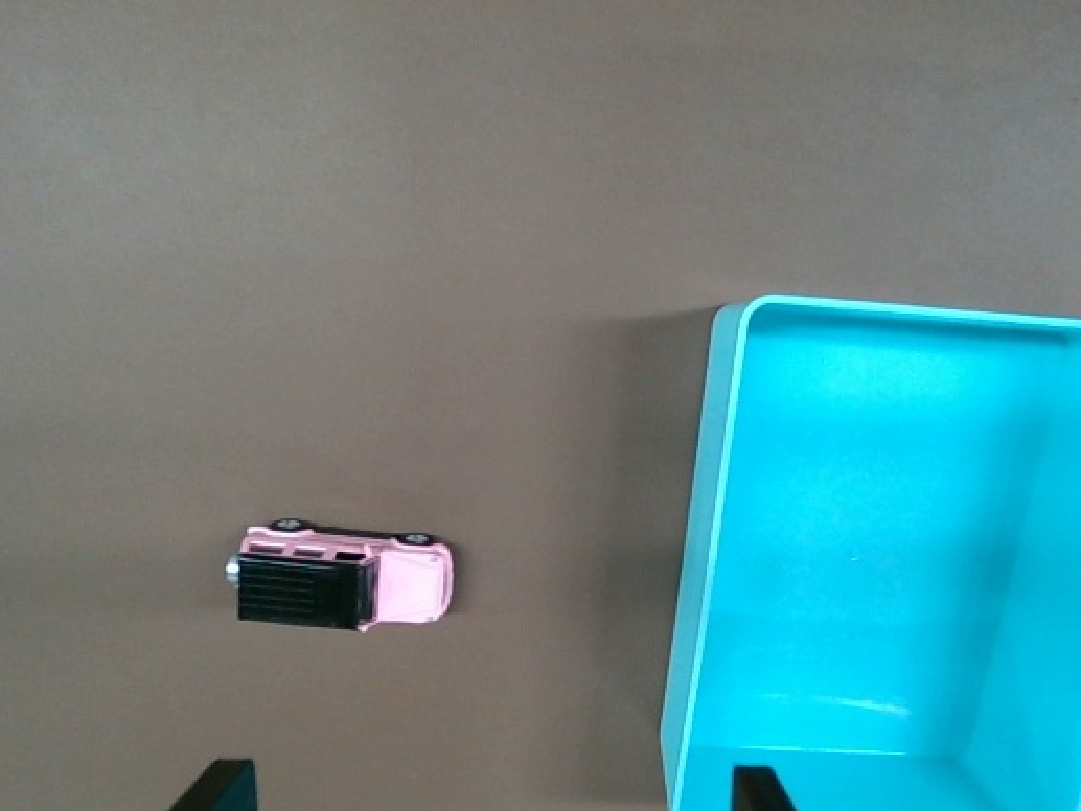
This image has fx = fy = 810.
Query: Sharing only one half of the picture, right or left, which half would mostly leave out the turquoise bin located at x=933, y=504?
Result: left
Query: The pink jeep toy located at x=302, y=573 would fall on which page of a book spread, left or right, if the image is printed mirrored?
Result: right
